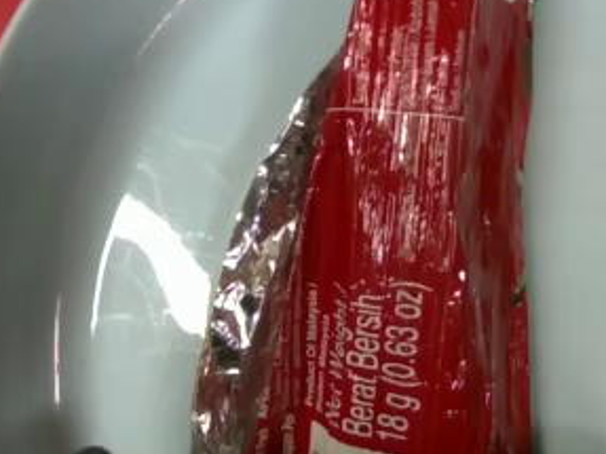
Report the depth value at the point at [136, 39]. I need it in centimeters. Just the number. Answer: 10.4
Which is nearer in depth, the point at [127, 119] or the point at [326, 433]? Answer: point at [326, 433]
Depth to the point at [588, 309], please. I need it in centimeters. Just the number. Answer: 9.7
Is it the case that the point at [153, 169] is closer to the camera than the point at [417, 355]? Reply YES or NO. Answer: NO
